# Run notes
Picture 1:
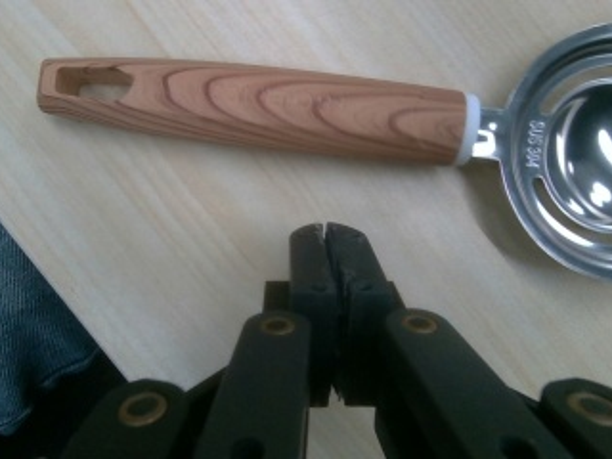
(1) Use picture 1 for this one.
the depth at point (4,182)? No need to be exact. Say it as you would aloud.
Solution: Thirteen centimetres
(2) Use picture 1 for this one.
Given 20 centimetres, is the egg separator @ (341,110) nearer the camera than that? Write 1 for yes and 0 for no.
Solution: 1
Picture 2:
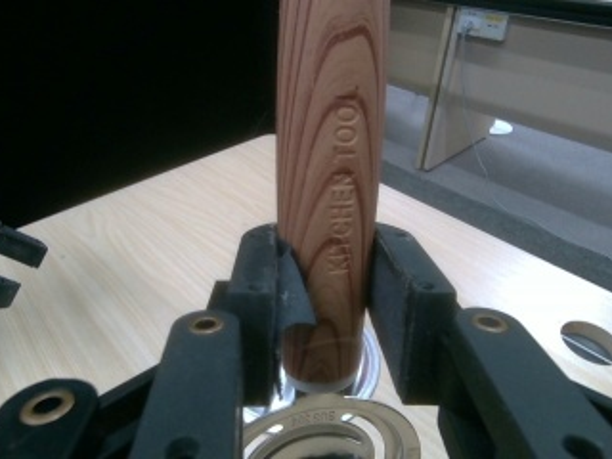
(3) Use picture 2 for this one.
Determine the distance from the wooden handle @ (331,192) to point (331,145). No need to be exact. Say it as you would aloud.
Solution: One centimetre
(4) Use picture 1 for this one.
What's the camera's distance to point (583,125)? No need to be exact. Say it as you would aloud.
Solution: Thirteen centimetres
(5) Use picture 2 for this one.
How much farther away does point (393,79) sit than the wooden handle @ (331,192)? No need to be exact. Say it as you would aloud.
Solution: One hundred eighty centimetres
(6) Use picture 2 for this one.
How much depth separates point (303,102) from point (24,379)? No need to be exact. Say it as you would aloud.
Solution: Twenty-six centimetres
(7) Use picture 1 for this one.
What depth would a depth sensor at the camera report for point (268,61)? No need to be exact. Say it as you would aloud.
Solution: Thirteen centimetres
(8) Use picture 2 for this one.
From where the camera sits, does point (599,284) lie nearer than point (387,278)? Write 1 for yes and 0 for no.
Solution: 0
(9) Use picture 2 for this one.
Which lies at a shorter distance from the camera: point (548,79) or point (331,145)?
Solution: Point (331,145)
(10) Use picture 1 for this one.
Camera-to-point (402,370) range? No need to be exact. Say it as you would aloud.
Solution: Six centimetres
